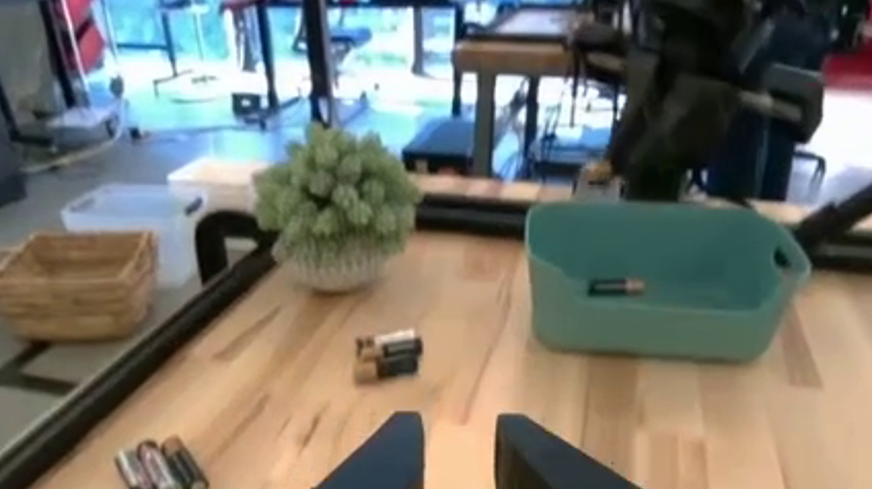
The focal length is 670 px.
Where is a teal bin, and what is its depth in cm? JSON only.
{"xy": [718, 264], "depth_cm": 59.3}
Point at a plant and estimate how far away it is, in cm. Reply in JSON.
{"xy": [340, 194], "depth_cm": 55.1}
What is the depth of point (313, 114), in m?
4.40
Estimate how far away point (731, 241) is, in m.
0.58
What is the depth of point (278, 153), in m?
3.76
